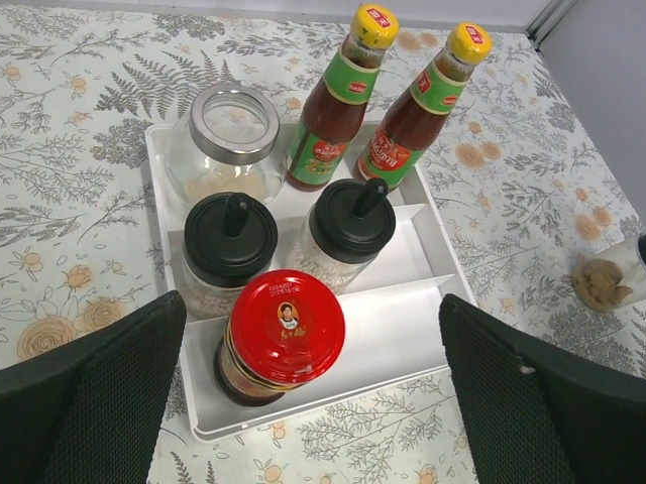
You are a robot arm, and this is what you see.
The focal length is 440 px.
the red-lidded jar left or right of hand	Left.
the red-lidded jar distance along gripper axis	0.028 m.
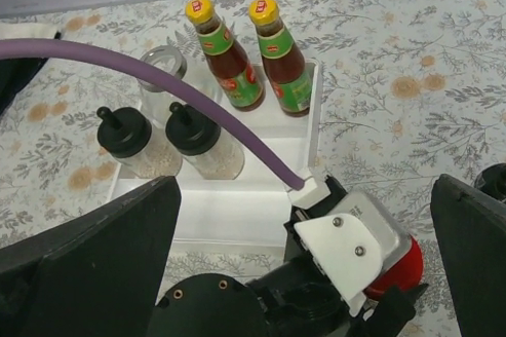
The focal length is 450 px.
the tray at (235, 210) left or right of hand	Left.
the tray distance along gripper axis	0.207 m.
